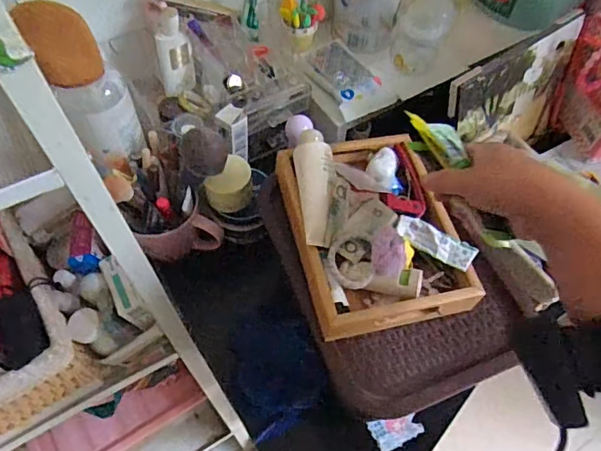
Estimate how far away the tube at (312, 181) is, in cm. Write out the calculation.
Endpoints: (312, 129), (312, 245)
True size ≈ 11.3 cm
Size in pixels = 245 - 129 = 116 px
Focal length ≈ 500 px
Distance from the camera = focal length × true size / size in pixels = 500 × 11.3 / 116 = 48.7 cm
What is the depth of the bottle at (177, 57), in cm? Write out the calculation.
Endpoints: (166, 7), (181, 94)
True size ≈ 11.3 cm
Size in pixels = √((181 - 166)² + (94 - 7)²) = 88 px
Distance from the camera = focal length × true size / size in pixels = 500 × 11.3 / 88 = 64.2 cm
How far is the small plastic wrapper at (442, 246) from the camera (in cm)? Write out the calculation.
Endpoints: (396, 222), (472, 261)
True size ≈ 8.3 cm
Size in pixels = √((472 - 396)² + (261 - 222)²) = 85 px
Distance from the camera = focal length × true size / size in pixels = 500 × 8.3 / 85 = 48.8 cm
